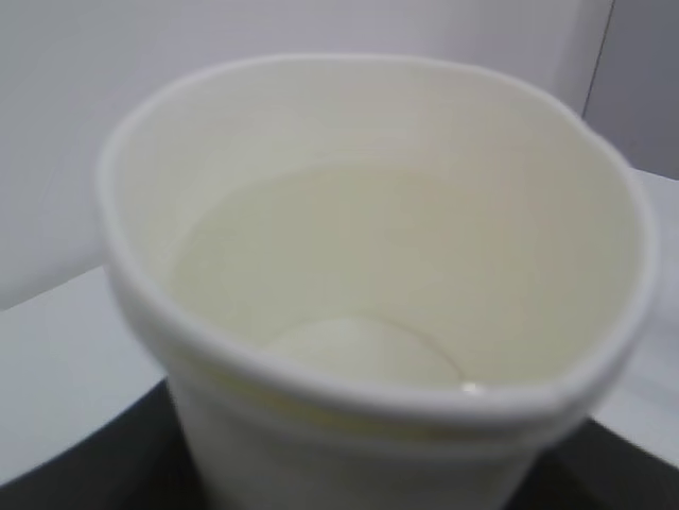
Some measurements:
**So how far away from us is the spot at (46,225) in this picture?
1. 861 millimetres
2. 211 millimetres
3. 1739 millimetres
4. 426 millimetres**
4

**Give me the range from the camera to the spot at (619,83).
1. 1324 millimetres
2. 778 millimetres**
1

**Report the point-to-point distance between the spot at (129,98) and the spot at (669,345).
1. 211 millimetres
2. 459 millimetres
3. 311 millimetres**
2

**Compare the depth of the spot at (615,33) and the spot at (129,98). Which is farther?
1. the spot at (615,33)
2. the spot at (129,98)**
1

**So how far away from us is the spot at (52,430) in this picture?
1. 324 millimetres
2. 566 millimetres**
1

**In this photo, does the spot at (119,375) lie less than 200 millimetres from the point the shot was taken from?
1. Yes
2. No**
2

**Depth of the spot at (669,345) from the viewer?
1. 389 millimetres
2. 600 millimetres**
1

